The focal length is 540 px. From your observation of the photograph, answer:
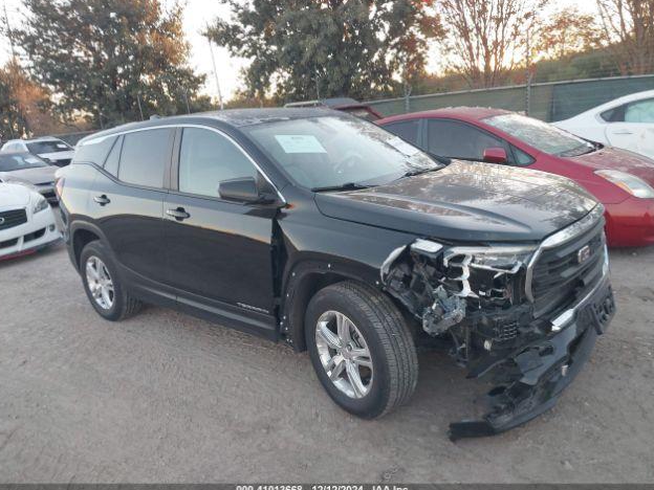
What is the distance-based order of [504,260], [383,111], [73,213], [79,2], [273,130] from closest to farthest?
[504,260], [273,130], [73,213], [383,111], [79,2]

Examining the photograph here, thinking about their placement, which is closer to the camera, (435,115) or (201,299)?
(201,299)

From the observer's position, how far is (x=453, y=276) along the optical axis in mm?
2726

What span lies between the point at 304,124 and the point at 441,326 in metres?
2.05

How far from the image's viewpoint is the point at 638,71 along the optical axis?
14783mm

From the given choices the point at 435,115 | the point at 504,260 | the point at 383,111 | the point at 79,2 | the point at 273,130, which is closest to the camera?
the point at 504,260

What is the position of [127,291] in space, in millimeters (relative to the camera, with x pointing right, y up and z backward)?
(-1773, -414, -4792)

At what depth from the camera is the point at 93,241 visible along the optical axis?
5055 millimetres

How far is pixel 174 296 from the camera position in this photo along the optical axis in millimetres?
4237

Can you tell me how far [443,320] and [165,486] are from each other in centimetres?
167

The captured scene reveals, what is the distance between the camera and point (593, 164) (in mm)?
5423

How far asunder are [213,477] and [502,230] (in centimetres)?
196

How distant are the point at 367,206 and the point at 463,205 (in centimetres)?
53

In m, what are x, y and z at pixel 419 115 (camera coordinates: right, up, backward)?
(1.12, 1.56, -6.50)

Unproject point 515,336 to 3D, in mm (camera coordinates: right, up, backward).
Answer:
(935, -456, -2681)

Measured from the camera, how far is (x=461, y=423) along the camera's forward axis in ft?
9.40

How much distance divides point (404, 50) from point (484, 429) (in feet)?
64.3

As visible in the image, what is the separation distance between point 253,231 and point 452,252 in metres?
1.35

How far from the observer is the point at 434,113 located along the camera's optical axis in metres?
6.37

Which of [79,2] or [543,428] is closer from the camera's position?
[543,428]

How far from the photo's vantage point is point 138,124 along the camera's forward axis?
463 centimetres

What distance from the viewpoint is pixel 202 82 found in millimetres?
28626

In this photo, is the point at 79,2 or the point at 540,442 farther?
the point at 79,2
